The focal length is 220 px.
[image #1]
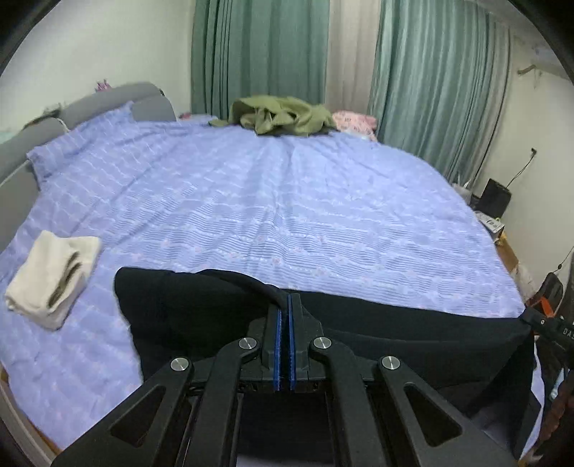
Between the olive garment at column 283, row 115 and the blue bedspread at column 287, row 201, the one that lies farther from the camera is the olive garment.
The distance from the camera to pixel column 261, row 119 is 1.08 metres.
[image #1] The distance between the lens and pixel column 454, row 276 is 0.43 metres.
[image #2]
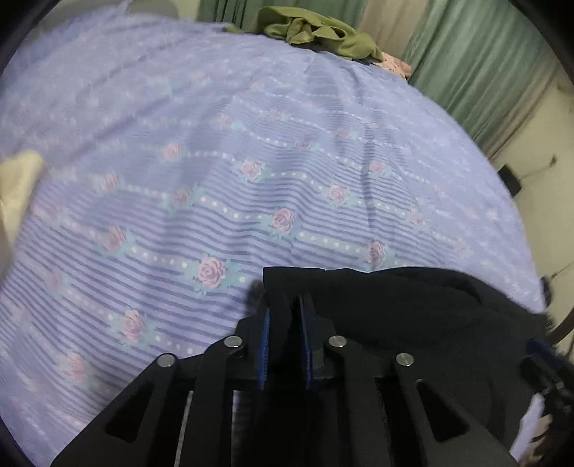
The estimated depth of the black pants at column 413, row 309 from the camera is 0.13 metres.
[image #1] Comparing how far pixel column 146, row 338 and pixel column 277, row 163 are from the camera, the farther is pixel column 277, row 163.
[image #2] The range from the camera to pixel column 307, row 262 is 0.15 metres.
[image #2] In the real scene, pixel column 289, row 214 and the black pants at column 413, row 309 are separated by 0.11 metres, point to point.
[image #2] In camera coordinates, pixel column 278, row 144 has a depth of 0.21 metres.
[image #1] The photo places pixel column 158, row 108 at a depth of 1.14 metres.
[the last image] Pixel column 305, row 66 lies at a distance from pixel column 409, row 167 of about 0.32 metres.
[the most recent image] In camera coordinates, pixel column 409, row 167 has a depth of 0.26 metres.
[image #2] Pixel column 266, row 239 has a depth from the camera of 0.15 metres.
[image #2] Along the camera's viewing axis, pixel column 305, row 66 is 0.37 metres out.
